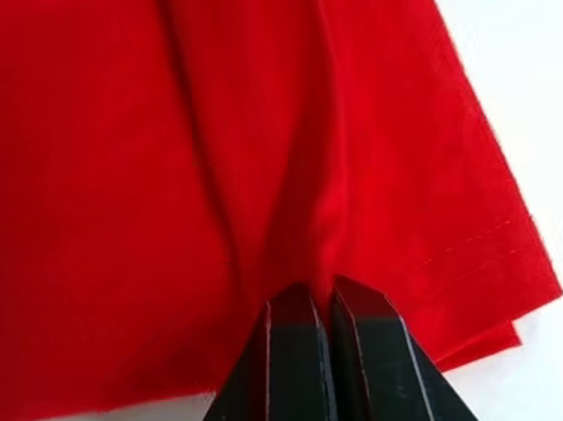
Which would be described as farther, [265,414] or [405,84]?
[405,84]

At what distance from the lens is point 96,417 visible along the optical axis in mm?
93

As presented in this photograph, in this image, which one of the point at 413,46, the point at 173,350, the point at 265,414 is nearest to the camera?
the point at 265,414

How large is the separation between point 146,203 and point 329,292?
0.040 meters

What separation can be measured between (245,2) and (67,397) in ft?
0.279

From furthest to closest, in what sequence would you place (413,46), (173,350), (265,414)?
1. (413,46)
2. (173,350)
3. (265,414)

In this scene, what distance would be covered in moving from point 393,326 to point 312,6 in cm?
8.1

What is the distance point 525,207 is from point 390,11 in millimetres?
54

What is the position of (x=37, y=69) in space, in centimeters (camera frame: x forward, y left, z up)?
(11.3, 4.7, 2.7)

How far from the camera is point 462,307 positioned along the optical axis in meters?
0.112

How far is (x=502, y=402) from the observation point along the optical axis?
0.357ft

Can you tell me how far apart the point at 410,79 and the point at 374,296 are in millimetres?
63

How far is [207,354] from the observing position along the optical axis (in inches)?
3.73

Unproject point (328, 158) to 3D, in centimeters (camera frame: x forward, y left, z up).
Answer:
(11.2, -0.9, 1.0)

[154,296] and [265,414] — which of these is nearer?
[265,414]

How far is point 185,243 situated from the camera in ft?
0.342

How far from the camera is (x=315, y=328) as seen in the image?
7.2 centimetres

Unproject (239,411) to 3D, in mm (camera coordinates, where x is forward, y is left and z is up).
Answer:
(64, 5, -22)

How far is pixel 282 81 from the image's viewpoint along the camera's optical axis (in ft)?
0.387

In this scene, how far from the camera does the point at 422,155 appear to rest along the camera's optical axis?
0.121 m

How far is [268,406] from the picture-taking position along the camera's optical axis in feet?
0.204

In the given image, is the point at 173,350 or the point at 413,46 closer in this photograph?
the point at 173,350

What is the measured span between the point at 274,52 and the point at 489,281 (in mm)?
63
